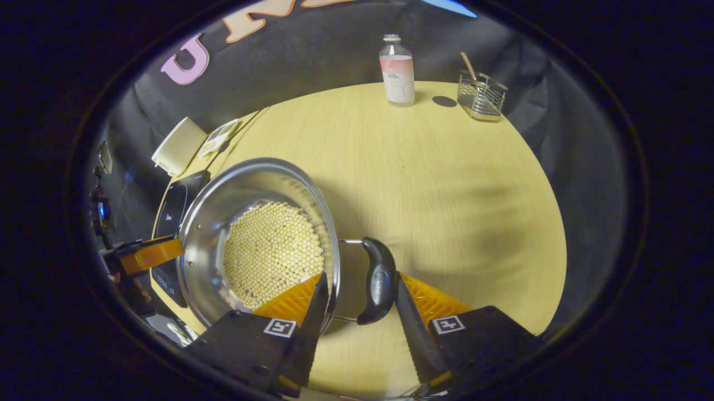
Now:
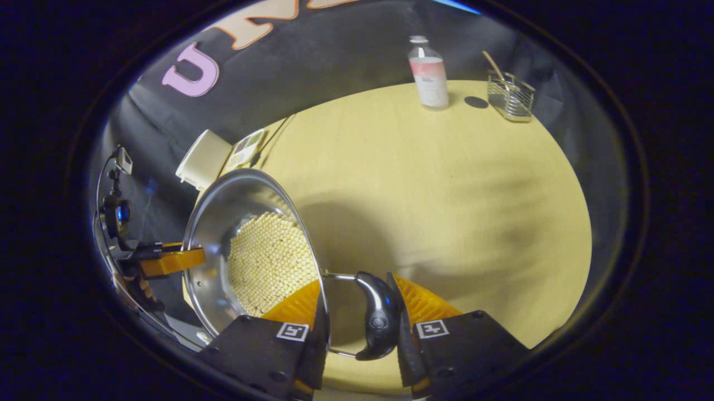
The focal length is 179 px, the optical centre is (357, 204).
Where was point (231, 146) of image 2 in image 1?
[206, 134]
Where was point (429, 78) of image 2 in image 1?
[396, 74]
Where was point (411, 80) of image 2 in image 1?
[380, 78]
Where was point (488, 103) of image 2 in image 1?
[457, 103]
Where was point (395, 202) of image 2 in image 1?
[343, 188]
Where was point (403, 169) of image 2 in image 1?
[356, 158]
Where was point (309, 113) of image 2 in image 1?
[282, 106]
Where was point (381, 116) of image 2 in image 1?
[347, 110]
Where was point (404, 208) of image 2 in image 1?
[352, 194]
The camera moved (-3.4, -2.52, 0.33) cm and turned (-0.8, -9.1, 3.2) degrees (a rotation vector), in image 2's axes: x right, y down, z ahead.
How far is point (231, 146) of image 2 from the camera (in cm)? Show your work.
Same point in image 1: (206, 134)
Lens distortion: too large to triangulate
Estimated depth ≈ 57.2 cm
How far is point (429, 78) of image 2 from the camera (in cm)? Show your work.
Same point in image 1: (396, 74)
Lens distortion: too large to triangulate
Estimated depth ≈ 21.9 cm
